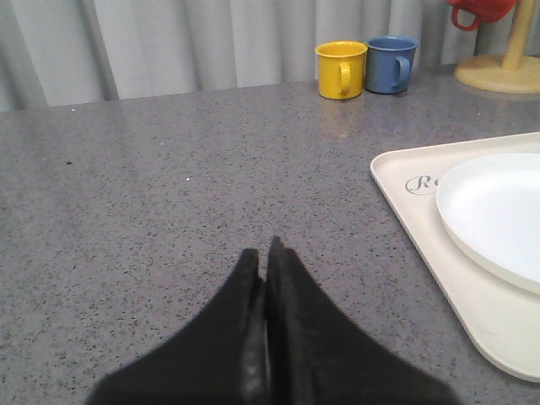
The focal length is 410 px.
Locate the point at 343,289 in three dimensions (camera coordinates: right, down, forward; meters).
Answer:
(0.056, 0.081, 0.316)

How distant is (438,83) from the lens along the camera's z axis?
65.8cm

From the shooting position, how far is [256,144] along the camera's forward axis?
0.528m

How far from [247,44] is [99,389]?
671 mm

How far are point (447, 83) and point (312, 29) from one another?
9.14 inches

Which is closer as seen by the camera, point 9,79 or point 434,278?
point 434,278

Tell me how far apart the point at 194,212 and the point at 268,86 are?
0.360 meters

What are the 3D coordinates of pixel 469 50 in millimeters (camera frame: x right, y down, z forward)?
(344, -231, 723)

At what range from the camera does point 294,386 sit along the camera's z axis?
0.070m

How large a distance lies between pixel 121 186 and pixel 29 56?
0.360 metres

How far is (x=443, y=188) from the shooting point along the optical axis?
38.5 centimetres

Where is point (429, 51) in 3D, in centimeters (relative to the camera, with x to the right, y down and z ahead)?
(28.0, -23.4, 73.4)

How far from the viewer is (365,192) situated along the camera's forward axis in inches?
16.56

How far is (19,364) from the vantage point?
0.926 feet

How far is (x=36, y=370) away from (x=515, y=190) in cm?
42.4

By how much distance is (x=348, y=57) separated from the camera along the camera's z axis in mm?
588

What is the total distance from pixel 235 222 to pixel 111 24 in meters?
0.428

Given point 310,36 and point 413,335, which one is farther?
point 310,36

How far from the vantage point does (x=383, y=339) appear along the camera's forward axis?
0.911 feet

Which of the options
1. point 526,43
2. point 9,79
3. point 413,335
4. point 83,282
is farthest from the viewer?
point 9,79

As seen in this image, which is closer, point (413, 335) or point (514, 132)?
point (413, 335)

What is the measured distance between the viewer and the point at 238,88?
0.711 m

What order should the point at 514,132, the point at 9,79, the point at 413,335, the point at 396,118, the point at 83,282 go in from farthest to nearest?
the point at 9,79 > the point at 396,118 > the point at 514,132 > the point at 83,282 > the point at 413,335
